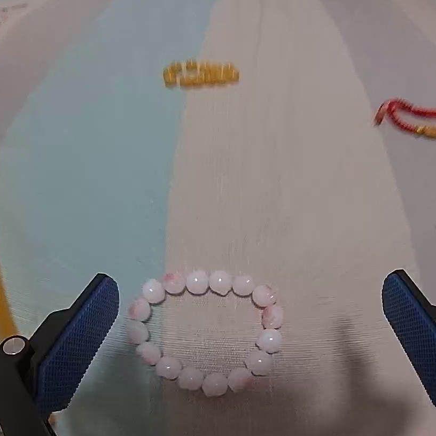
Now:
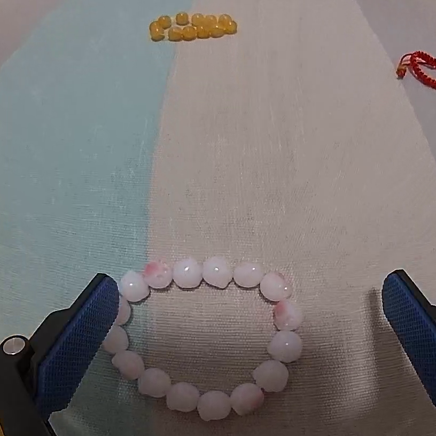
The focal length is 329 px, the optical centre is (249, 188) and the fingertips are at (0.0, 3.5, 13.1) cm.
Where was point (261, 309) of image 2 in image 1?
[252, 312]
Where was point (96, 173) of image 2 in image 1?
[119, 199]
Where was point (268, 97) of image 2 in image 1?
[263, 141]
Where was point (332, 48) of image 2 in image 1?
[320, 95]
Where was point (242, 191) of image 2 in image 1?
[240, 219]
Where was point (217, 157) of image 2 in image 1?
[220, 190]
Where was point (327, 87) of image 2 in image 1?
[313, 133]
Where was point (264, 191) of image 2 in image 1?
[257, 219]
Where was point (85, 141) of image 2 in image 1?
[109, 172]
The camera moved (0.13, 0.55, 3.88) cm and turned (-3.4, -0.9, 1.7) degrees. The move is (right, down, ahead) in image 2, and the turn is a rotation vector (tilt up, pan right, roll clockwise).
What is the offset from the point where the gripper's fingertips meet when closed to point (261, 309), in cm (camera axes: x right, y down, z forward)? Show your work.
In image 1: (252, 312)
Lens distortion: small
Corrected for the turn = (252, 312) rotated by (3.4, 0.9, -1.7) degrees = (260, 290)
Disparity in y = 290 - 309 = -19 px
Pixels from centre = 290 - 188 = 102 px
Depth = (focal length * move down - pixels from centre * move ahead) / disparity = (329 * 0.55 - 102 * 3.88) / (-19) = (180.95 - 395.76) / (-19) = -214.81 / (-19) = 11.3 cm
Right of the camera ~ 0.4 cm
Down from the camera ~ 4.4 cm
From the fingertips = (right, down, depth) - fingertips = (0.4, 4.4, 11.3) - (0.0, 3.5, 13.1) = (0.4, 0.9, -1.8) cm
Would closing now pinch that exact spot? yes
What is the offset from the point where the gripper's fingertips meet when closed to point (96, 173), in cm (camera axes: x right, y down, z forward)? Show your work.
In image 1: (119, 199)
Lens distortion: too large to triangulate
Estimated depth ~ 14.8 cm
Right of the camera ~ -7.4 cm
Down from the camera ~ -0.7 cm
From the fingertips = (right, down, depth) - fingertips = (-7.4, -0.7, 14.8) - (0.0, 3.5, 13.1) = (-7.4, -4.2, 1.7) cm
Would closing now pinch that exact spot? no
